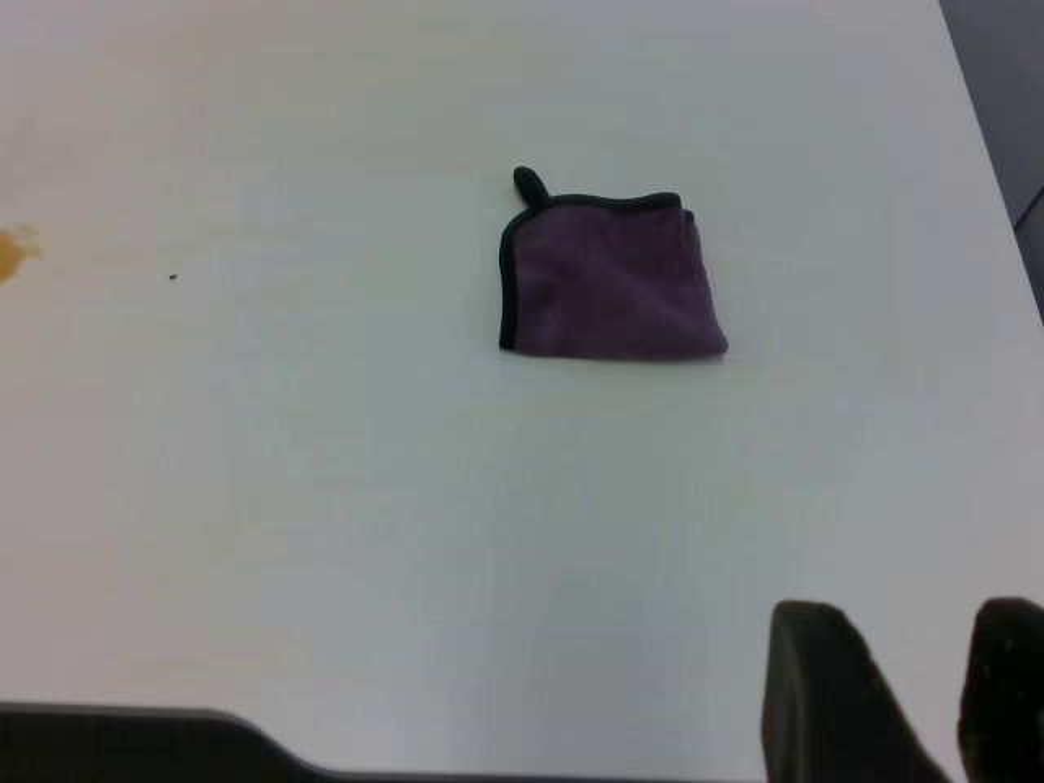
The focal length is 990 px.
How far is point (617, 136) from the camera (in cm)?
64.9
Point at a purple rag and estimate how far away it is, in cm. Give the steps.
Position in the image: (612, 276)
Opposite edges: (499, 260), (706, 271)
Size in pixels = √((706 − 499)² + (271 − 260)²) = 207 px
Real size ≈ 12.1 cm
Depth = focal length × real size / size in pixels = 990 × 12.1 / 207 = 57.9 cm
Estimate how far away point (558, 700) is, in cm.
47.1
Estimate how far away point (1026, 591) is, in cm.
51.0
